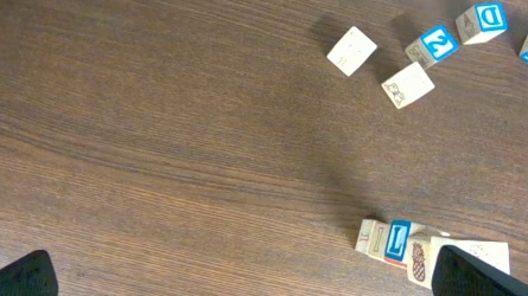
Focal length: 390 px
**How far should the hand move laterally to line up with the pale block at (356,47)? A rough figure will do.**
Right 0.10 meters

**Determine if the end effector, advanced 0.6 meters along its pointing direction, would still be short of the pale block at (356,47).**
No

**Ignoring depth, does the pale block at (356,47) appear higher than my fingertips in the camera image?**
Yes

